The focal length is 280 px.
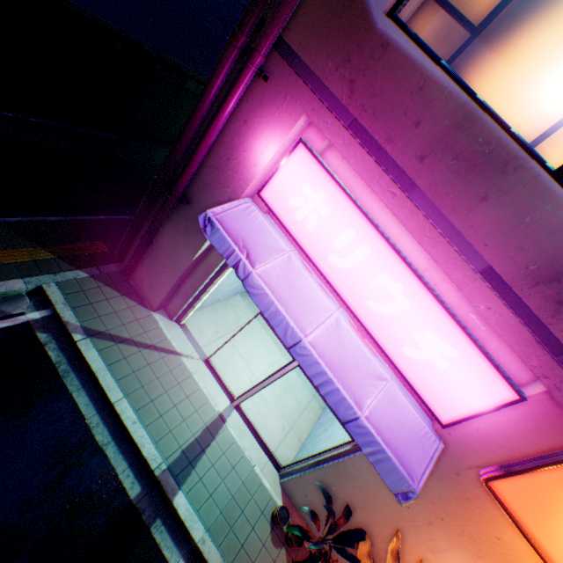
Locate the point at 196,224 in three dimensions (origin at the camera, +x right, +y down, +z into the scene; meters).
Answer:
(-1.66, -1.11, 5.49)

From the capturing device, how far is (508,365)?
3912 millimetres

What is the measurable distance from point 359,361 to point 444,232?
2.25 meters

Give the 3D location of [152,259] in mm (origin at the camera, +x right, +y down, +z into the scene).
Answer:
(-2917, -488, 6371)

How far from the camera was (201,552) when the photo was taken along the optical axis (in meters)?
4.70

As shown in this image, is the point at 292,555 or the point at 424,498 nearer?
the point at 424,498

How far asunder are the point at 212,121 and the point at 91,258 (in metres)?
4.46

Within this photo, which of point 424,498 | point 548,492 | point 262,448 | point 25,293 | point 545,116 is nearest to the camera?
point 545,116

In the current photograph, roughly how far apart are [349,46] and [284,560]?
8.59 meters

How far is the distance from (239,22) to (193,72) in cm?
2093

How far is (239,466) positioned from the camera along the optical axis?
5922 mm

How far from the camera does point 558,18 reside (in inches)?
121

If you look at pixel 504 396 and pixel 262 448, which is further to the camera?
pixel 262 448

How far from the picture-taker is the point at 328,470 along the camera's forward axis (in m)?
5.53

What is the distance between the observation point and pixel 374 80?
11.5 ft

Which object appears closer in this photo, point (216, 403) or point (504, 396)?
point (504, 396)

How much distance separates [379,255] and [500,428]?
292cm

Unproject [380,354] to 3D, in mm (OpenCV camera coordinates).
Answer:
(1678, 1231, 4773)

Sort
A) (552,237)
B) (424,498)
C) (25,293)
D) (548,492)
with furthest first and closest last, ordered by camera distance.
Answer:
(25,293), (424,498), (548,492), (552,237)

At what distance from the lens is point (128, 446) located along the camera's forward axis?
505 cm

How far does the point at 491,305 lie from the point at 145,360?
20.2ft

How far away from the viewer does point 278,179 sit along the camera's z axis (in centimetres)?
453

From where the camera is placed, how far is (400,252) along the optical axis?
395 cm
